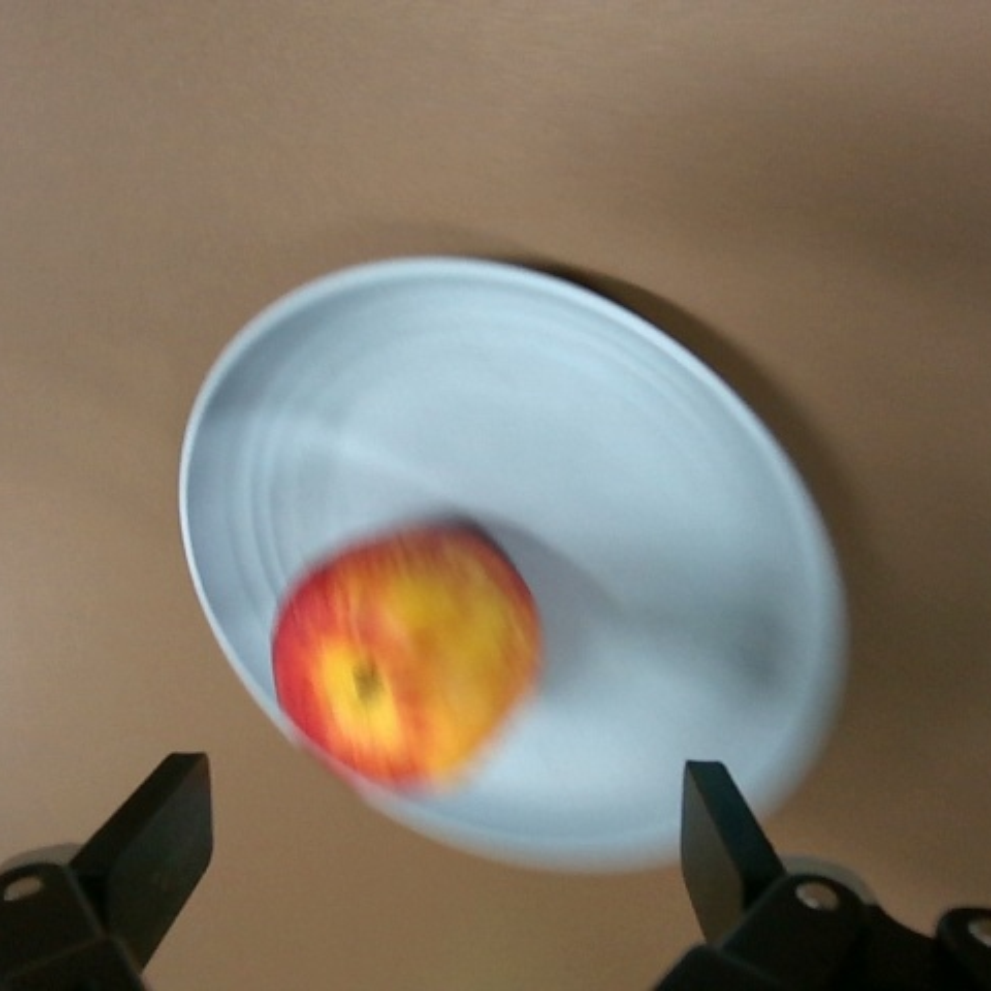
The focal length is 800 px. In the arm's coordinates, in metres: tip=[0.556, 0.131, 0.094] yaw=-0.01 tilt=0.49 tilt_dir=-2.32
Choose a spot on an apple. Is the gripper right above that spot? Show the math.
Apple: pixel (405, 641)
Where the gripper would land: (528, 654)
Offset right in the image ≈ -0.026 m
Offset up in the image ≈ 0.011 m
Image right, in the arm's axes = (cos(yaw), sin(yaw)) = (cos(-0.01), sin(-0.01)) = (1.000, -0.010)
Image up, in the arm's axes = (-sin(yaw), cos(yaw)) = (0.010, 1.000)
Move = offset right × image right + offset up × image up = -0.026 × (1.000, -0.010) + 0.011 × (0.010, 1.000) = (-0.026, 0.011) m
New position = tip + move = (0.556, 0.131) + (-0.026, 0.011) = (0.530, 0.142) m
Distance to move = √((-0.026)² + 0.011²) = 0.028 m
Lined up (within 0.02 m)? 0.028 ≥ 0.02, so no
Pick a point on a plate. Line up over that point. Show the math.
Plate: pixel (411, 391)
Where the gripper would land: (528, 654)
Offset right in the image ≈ -0.047 m
Offset up in the image ≈ 0.057 m
Image right, in the arm's axes = (cos(yaw), sin(yaw)) = (cos(-0.01), sin(-0.01)) = (1.000, -0.010)
Image up, in the arm's axes = (-sin(yaw), cos(yaw)) = (0.010, 1.000)
Move = offset right × image right + offset up × image up = -0.047 × (1.000, -0.010) + 0.057 × (0.010, 1.000) = (-0.046, 0.057) m
New position = tip + move = (0.556, 0.131) + (-0.046, 0.057) = (0.510, 0.188) m
Distance to move = √((-0.046)² + 0.057²) = 0.073 m
Lined up already (within 0.02 m)? 0.073 ≥ 0.02, so no
